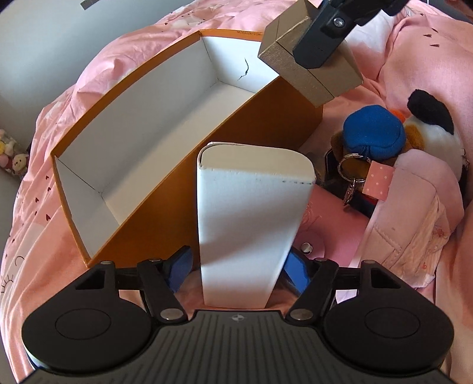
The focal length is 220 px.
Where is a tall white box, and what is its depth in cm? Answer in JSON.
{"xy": [251, 206], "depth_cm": 10.5}
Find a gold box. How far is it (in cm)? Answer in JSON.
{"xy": [307, 68], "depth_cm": 10.4}
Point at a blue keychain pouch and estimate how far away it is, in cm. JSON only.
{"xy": [372, 133], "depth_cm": 11.8}
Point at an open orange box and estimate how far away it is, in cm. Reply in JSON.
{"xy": [251, 124], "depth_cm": 16.2}
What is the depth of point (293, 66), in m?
0.113
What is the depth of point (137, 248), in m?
0.134
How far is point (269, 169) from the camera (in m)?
0.095
